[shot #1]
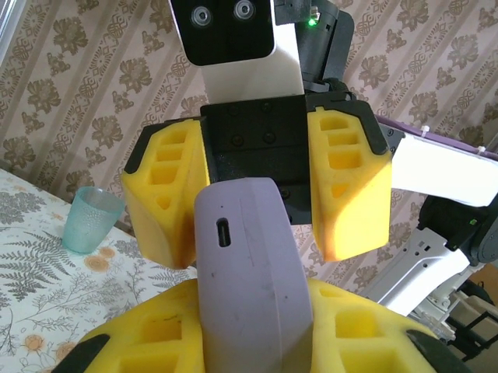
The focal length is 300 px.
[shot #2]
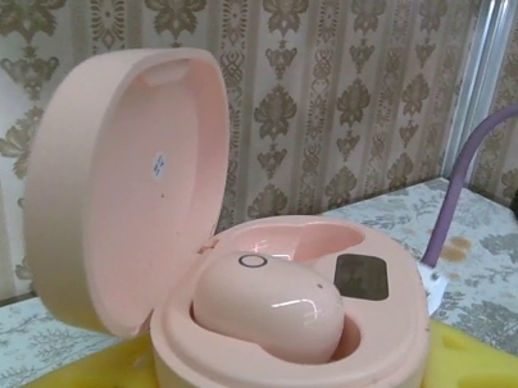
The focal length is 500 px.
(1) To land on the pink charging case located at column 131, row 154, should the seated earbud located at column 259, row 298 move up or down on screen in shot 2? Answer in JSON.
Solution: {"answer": "up"}
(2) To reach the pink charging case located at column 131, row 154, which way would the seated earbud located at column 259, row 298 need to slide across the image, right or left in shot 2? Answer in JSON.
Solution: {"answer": "left"}
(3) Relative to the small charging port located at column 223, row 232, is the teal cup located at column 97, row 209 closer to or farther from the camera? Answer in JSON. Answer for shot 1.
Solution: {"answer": "farther"}
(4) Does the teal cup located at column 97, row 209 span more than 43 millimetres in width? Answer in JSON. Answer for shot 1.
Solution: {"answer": true}
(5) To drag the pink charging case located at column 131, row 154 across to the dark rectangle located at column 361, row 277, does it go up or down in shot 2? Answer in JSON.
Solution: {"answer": "down"}
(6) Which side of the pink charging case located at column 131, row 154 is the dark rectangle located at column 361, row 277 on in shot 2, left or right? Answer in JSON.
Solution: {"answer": "right"}
